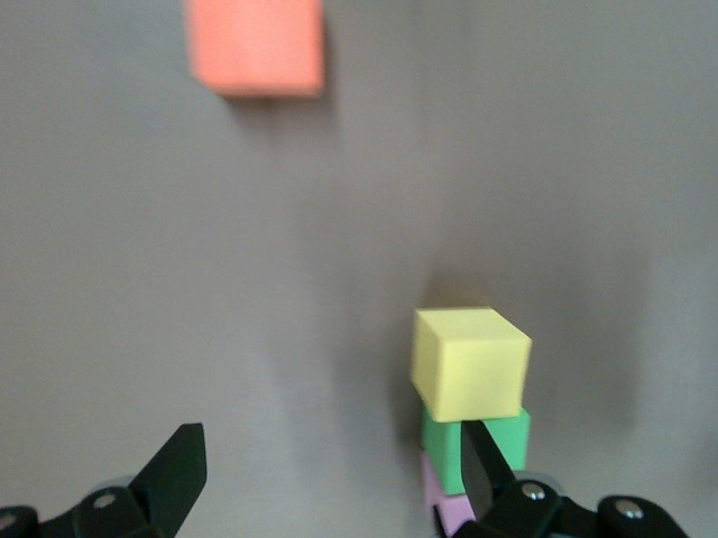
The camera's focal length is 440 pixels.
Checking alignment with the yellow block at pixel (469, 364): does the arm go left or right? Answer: right
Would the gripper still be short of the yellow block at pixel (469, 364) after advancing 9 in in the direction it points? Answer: Nope
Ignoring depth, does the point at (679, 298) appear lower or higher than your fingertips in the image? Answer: Higher
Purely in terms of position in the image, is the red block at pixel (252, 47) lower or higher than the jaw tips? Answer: Higher
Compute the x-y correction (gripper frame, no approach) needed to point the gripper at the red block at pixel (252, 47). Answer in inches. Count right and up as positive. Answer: [-1.8, 6.6]
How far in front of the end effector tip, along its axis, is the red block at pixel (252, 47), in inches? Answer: 3.1
